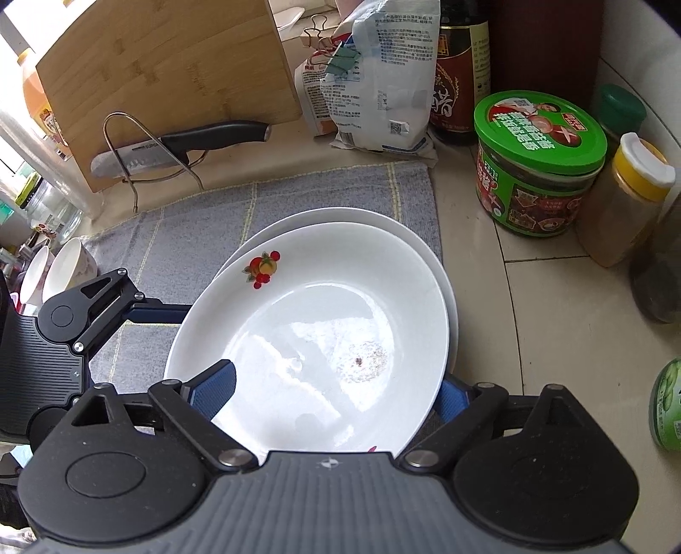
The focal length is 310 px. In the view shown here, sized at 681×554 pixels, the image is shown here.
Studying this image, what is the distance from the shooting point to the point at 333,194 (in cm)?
28.6

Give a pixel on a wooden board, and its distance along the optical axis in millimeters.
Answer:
[170,73], 245 millimeters

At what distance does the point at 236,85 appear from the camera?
0.843ft

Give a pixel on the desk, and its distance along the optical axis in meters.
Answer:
[532, 298], 0.194 meters

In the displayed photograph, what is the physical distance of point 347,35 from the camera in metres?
0.24

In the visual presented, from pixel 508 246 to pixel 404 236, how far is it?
0.10 m

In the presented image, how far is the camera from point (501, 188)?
0.19 m

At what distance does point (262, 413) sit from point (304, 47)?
34.0cm

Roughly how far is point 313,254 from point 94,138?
0.38 meters

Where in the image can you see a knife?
[179, 149]

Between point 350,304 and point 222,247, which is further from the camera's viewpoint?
point 222,247

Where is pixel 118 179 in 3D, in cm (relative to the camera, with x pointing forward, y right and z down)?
(35.9, -30.3, -16.2)

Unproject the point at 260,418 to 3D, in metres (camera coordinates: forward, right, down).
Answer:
(0.162, -0.038, 0.069)

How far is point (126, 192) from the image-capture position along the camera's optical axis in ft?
1.45

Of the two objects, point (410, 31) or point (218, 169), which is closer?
point (410, 31)

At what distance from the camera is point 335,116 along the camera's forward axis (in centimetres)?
27.5

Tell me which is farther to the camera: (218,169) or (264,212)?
(218,169)

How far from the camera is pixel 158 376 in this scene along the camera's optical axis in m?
0.26

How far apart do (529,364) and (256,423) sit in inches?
6.91

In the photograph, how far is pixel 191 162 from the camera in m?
0.33
